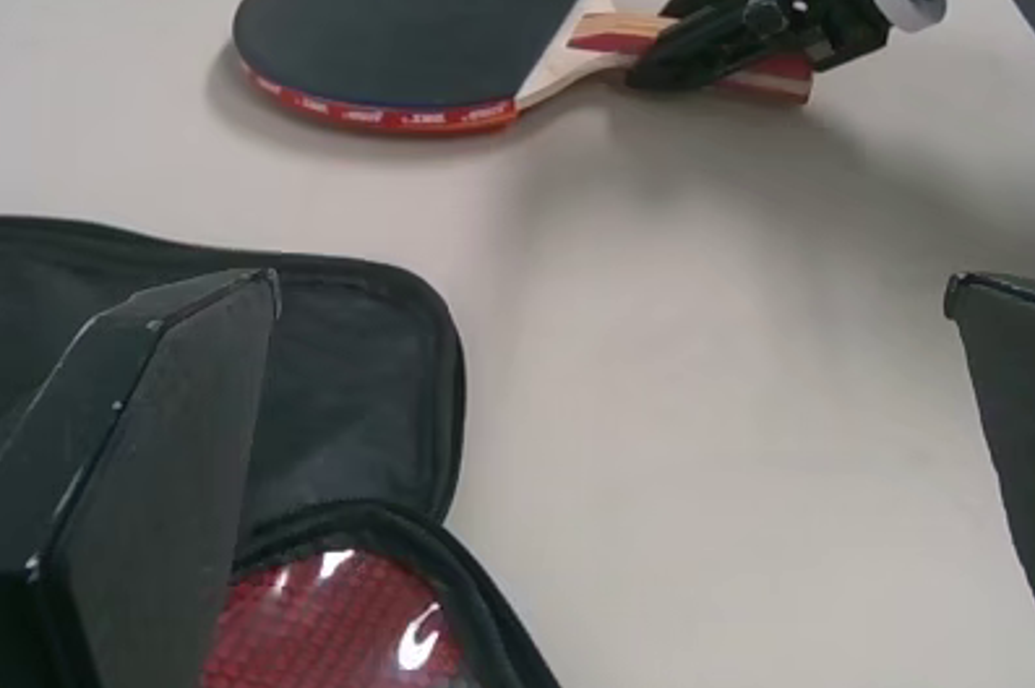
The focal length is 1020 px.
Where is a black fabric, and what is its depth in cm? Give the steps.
Pixel: (389, 16)
Endpoints: (235, 19), (564, 19)
Size in the image = 564 − 235 = 329 px
Real size ≈ 16.4 cm
Depth = focal length × real size / size in the image = 1020 × 16.4 / 329 = 50.8 cm
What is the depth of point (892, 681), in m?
0.227
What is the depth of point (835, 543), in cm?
25.8
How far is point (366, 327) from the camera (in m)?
0.328
